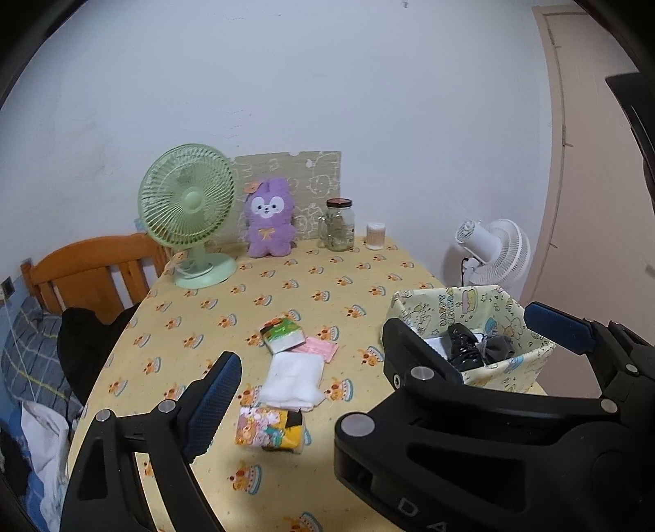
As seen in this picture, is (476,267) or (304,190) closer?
(304,190)

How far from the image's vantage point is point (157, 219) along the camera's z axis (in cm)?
38.7

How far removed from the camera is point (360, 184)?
29.09 inches

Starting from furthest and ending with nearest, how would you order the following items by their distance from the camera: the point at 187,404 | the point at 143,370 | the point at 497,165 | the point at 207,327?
the point at 497,165 → the point at 207,327 → the point at 143,370 → the point at 187,404

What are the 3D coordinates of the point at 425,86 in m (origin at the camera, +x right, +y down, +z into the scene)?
(0.316, -0.661, 0.594)

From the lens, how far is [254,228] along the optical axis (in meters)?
0.65

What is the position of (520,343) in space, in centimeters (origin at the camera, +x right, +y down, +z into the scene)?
(27.4, 8.4, 28.1)

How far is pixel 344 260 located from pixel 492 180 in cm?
73.4

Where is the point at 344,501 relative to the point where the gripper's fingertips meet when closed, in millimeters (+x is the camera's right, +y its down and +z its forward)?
(15, 176, 49)

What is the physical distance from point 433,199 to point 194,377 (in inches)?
34.27

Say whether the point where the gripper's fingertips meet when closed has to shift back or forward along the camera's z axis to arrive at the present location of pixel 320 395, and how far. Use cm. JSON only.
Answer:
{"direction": "forward", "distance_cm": 15.5}

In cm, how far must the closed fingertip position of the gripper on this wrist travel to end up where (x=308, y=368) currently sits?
19.6

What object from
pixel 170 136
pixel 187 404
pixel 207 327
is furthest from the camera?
pixel 170 136

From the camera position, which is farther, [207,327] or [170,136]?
[170,136]

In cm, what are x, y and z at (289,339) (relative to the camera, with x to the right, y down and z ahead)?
(-5.8, 7.6, 35.0)

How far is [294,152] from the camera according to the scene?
0.65 meters

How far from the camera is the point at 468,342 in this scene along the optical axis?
0.32 meters

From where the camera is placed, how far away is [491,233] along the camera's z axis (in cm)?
76.8

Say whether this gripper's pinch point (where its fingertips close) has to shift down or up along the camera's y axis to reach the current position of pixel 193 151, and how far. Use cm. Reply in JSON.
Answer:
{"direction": "up", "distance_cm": 29.1}

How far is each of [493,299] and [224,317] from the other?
47.5 centimetres

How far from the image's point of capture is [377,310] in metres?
0.46

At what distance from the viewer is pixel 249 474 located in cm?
20.1

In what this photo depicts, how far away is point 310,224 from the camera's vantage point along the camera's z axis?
771 mm

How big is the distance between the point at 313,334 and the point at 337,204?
38.2 cm

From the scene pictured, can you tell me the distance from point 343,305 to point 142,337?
1.314 ft

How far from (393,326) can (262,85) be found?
0.75 meters
